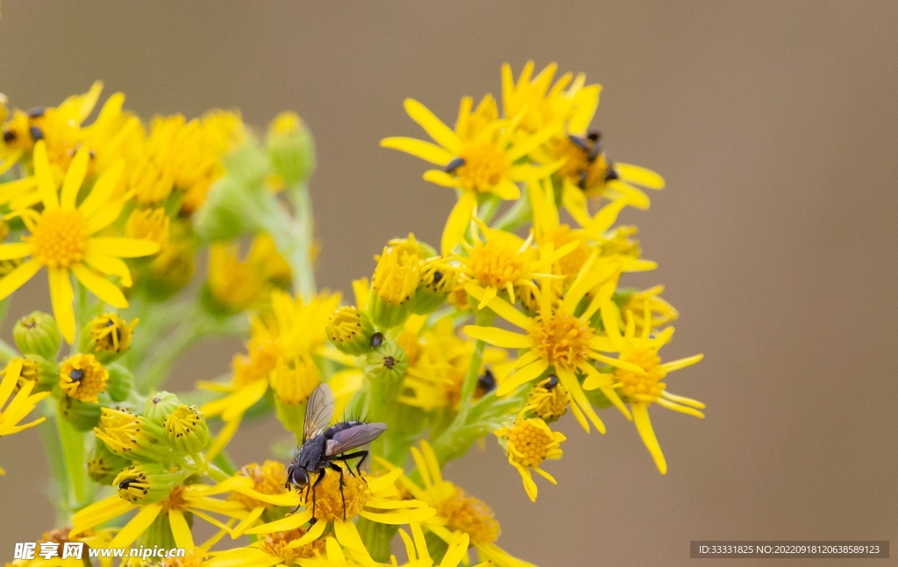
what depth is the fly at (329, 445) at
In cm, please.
11.5 centimeters
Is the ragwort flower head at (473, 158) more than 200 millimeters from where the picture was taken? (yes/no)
no
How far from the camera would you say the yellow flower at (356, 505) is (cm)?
11.6 centimeters
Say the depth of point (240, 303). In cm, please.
16.0 centimeters
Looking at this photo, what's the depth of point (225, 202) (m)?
0.165 meters
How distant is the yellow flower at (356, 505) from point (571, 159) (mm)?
50 millimeters
